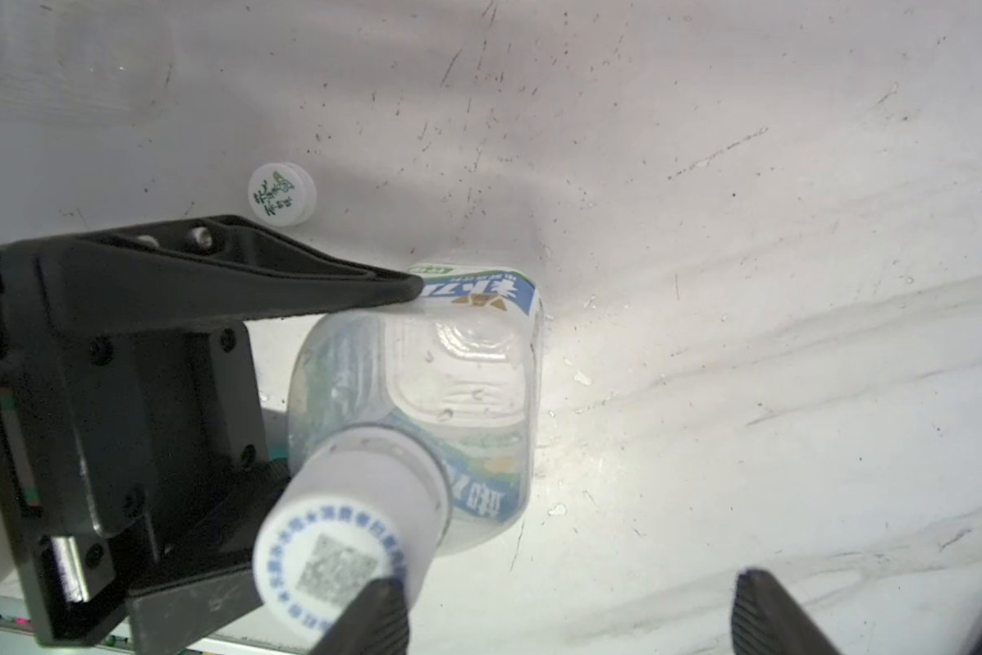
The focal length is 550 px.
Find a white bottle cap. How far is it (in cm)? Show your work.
Location: (358, 518)
Edge pixels: (286, 489), (423, 579)
Apparent size = √((423 - 286)² + (579 - 489)²) = 164 px
Real size ≈ 3.0 cm
Depth = focal length × real size / apparent size = 550 × 3.0 / 164 = 10.1 cm
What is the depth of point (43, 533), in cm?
14.2
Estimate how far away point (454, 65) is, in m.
0.28
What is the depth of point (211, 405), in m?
0.18
